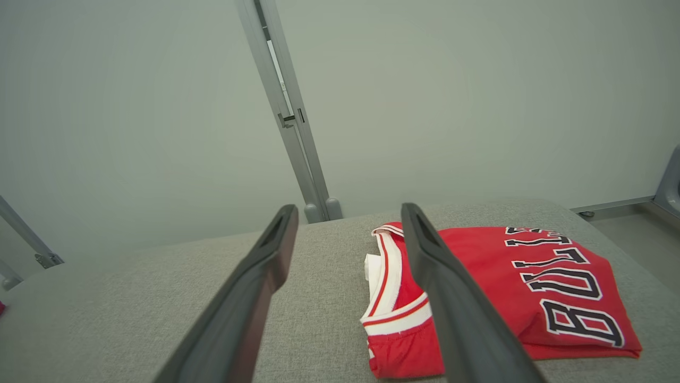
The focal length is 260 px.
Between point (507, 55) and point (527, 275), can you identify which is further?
point (507, 55)

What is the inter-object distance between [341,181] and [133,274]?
44.9 cm

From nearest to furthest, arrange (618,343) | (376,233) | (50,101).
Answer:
(618,343)
(376,233)
(50,101)

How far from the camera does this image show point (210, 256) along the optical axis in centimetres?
39.6

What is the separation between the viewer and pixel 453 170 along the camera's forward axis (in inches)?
25.45

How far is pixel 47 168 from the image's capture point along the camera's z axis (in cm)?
62.8

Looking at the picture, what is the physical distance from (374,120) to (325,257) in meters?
0.361

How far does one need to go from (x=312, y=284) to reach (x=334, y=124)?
38.8 cm

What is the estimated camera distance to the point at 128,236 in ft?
2.404

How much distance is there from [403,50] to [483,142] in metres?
0.286

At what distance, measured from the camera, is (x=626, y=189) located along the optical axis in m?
0.673

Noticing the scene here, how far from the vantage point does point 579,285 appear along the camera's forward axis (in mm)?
203

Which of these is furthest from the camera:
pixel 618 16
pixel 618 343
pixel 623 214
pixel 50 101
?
pixel 623 214

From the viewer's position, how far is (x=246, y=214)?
0.705 m

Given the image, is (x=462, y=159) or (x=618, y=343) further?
(x=462, y=159)

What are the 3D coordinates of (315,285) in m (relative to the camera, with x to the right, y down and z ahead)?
(-0.027, 0.109, 0.299)

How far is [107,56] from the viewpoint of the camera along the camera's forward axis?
0.515 m

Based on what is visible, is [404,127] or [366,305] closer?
[366,305]

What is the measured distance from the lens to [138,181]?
65.1 centimetres

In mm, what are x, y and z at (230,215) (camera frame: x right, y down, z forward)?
(-295, 68, 706)

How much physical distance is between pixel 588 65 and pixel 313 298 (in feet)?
2.344

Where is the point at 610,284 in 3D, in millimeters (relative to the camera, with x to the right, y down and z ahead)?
(222, 77, 201)

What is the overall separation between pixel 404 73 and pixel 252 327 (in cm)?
56.9
